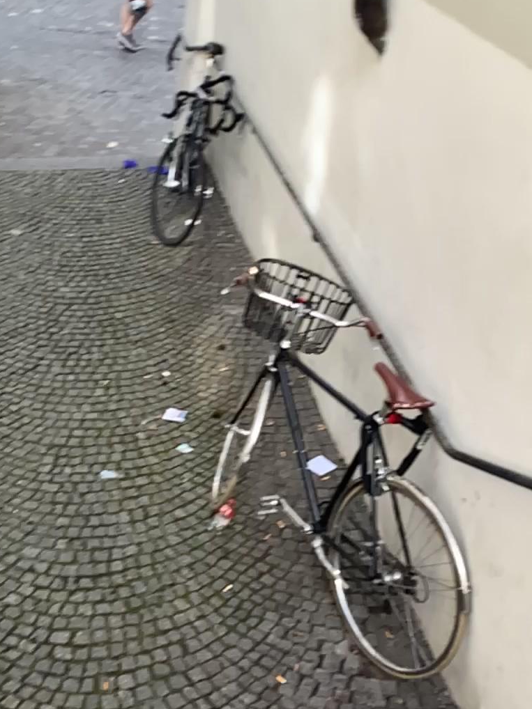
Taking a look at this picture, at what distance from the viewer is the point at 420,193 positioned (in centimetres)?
388

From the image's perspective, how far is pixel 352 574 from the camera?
4224 millimetres

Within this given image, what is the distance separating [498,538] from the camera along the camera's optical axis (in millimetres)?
3266

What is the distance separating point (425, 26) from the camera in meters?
3.72

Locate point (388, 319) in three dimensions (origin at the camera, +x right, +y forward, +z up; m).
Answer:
(0.48, 4.33, 0.14)

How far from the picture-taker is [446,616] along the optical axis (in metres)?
3.60

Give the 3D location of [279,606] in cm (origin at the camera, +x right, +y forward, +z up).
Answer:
(5, 402, -92)

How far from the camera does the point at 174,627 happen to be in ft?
12.8

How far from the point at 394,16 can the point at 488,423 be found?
162 cm

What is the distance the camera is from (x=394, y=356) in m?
4.28

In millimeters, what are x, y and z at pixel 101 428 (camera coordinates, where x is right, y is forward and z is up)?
(-739, 4958, -336)

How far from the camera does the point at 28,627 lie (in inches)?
151

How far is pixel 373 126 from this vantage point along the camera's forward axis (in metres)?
4.39

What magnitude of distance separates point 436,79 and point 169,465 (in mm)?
1999
